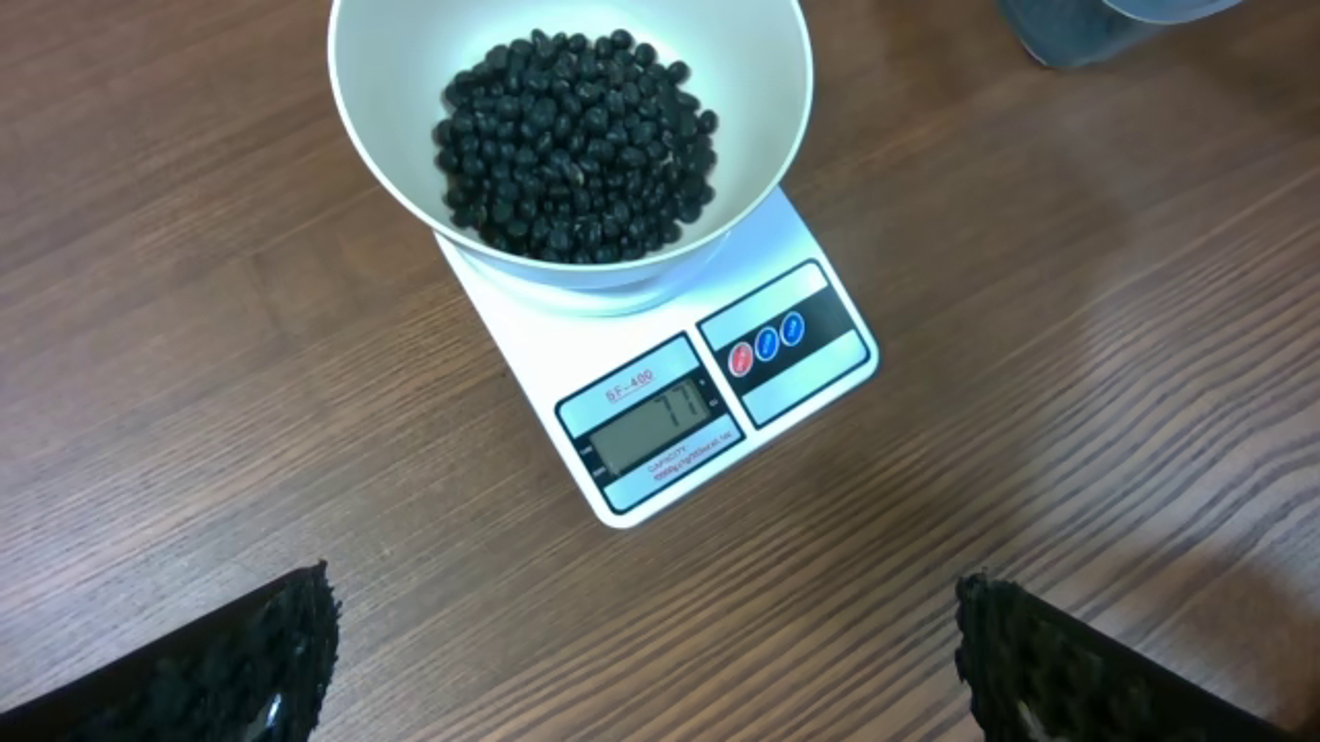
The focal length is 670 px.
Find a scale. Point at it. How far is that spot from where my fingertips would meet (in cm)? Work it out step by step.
Where the fingertips would meet: pixel (655, 610), depth ≈ 9.5 cm
Scale: pixel (667, 388), depth ≈ 29.5 cm
Forward = object depth - fingertip depth = 29.5 - 9.5 = 20.0 cm
Right of the fingertips ≈ 0.3 cm
Down from the fingertips ≈ -2.7 cm
Total distance = sqrt(forward^2 + right^2 + down^2) = sqrt(20.0^2 + 0.3^2 + (-2.7)^2) = 20.2 cm
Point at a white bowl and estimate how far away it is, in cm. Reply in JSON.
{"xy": [405, 42], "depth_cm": 25.8}
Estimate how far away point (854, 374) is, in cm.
31.2
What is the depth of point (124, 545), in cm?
27.3
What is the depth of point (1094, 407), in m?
0.343
